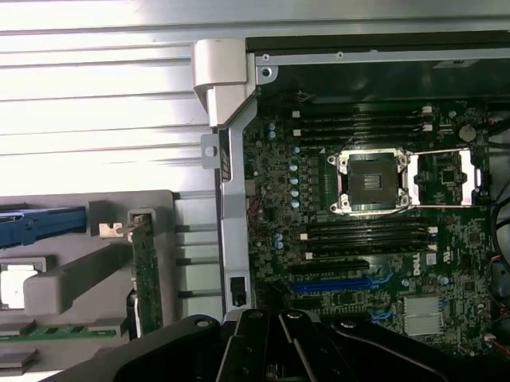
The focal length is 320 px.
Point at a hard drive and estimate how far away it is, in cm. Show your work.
Location: (39, 224)
Edges: (40, 208), (44, 238)
Apparent size = √((44 − 40)² + (238 − 208)²) = 30 px
True size ≈ 2.6 cm
Depth = focal length × true size ÷ apparent size = 320 × 2.6 ÷ 30 = 27.7 cm
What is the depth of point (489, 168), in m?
0.367
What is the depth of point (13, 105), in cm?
36.8
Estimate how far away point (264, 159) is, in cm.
35.7
